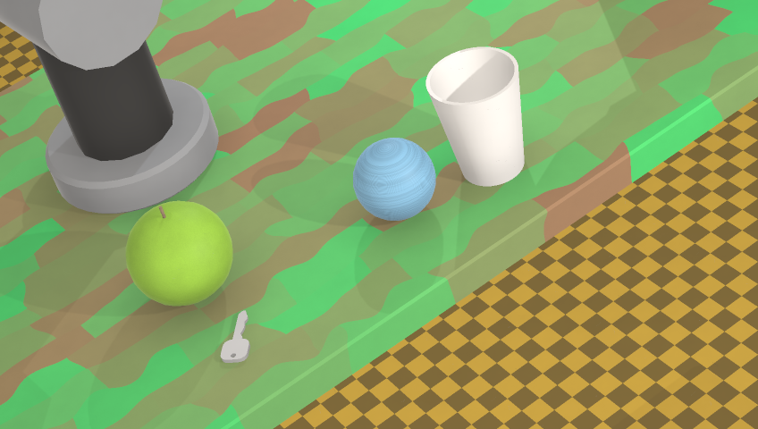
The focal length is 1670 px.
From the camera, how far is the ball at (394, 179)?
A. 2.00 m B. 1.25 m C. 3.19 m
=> B
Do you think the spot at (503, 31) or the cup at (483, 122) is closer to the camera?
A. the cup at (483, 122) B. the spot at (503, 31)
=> A
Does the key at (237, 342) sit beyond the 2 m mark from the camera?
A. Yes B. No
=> B
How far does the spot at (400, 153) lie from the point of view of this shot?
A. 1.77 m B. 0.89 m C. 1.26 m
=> C
